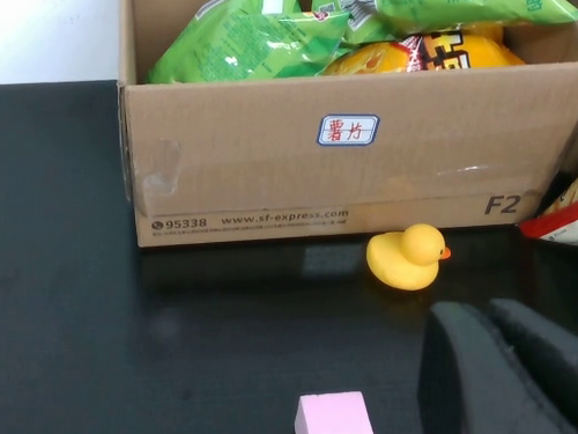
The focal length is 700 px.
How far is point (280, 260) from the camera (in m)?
0.511
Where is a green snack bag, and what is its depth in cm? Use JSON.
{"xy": [250, 34], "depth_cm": 47.9}
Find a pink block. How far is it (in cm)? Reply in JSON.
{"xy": [330, 418], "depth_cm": 39.6}
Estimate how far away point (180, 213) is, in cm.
48.9
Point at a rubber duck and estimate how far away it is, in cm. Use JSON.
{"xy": [401, 258], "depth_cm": 49.4}
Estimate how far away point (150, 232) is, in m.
0.501
